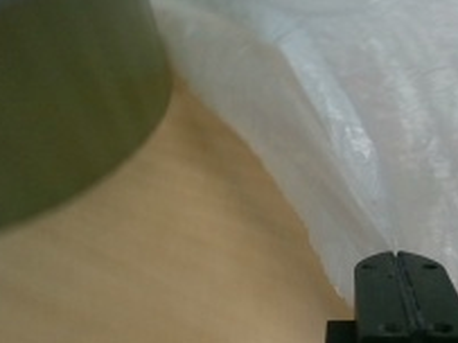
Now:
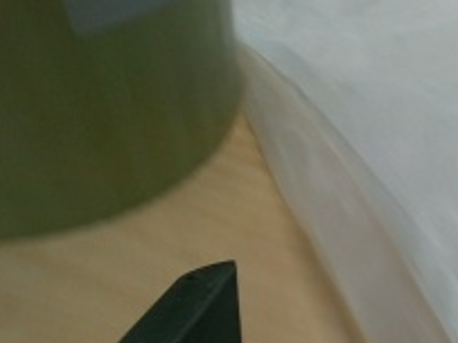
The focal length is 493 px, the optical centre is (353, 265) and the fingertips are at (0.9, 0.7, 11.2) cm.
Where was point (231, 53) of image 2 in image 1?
[145, 20]
